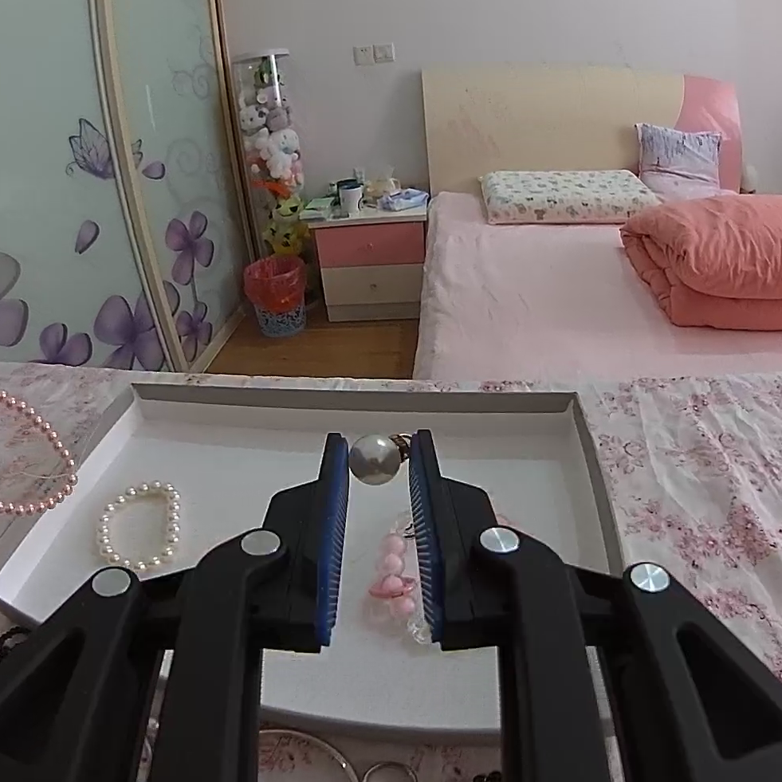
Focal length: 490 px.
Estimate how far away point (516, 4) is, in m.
1.711
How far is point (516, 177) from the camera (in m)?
1.834
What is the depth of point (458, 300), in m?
1.197
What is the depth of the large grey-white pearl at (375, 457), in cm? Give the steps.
True span ≈ 1.4 cm
Endpoints: (375, 434), (375, 485)
Span in the image = 485 - 434 = 51 px
Distance = focal length * true span / span in the image = 490 * 1.4 / 51 = 13.5 cm
